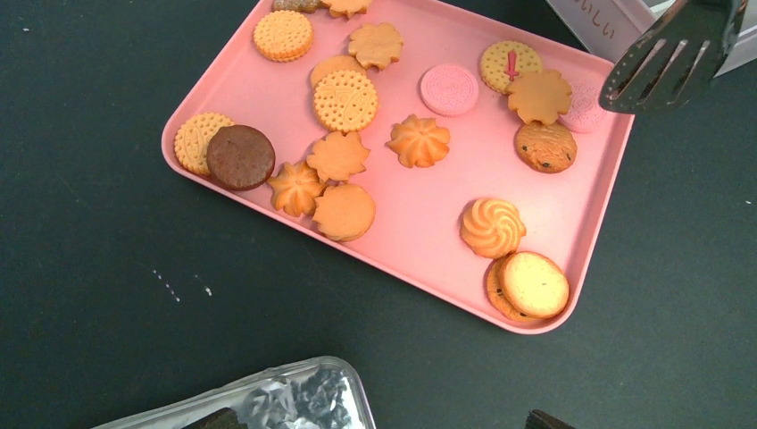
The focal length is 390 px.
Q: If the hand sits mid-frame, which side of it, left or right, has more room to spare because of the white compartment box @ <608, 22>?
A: left
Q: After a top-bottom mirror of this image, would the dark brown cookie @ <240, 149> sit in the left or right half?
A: left
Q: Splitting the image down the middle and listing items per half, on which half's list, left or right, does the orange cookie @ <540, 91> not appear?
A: left
